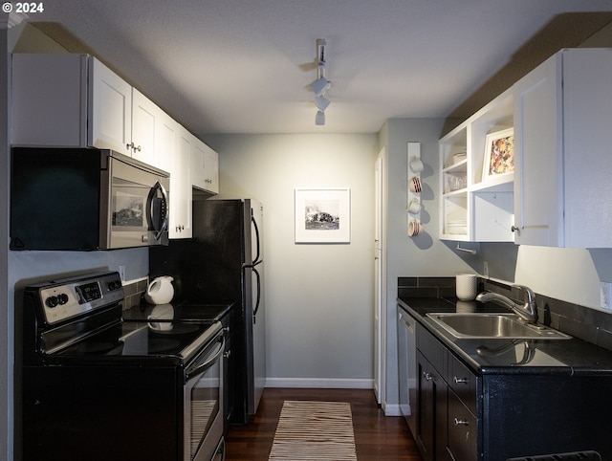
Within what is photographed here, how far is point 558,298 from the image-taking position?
226 cm

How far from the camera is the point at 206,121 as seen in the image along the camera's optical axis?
358cm

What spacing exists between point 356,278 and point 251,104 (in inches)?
72.2

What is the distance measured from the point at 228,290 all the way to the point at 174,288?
0.41m

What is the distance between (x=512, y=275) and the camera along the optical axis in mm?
2838

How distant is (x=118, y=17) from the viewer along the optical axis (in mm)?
1835

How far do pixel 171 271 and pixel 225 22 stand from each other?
194cm

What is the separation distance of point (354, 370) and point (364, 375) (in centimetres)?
11

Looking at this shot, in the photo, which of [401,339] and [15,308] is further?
[401,339]

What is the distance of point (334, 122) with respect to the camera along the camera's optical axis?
3600 mm

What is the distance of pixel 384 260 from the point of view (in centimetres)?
346

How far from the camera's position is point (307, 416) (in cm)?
339

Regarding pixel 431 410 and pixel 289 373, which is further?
pixel 289 373

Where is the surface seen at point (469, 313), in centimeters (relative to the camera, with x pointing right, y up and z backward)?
(105, -53, -277)

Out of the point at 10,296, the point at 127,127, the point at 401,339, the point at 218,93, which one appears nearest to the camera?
the point at 10,296

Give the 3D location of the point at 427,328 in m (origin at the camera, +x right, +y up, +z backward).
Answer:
(0.70, -0.56, -2.47)

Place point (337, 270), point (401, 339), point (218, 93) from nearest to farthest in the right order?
point (218, 93)
point (401, 339)
point (337, 270)

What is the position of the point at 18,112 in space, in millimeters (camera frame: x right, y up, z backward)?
(-1182, 486, -1777)

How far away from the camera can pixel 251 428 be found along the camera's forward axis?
3201 mm

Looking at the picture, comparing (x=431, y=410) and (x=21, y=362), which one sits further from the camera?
(x=431, y=410)

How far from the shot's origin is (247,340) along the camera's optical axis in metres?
3.21

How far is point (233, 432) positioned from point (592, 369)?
93.9 inches

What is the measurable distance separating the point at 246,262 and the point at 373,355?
5.23 feet
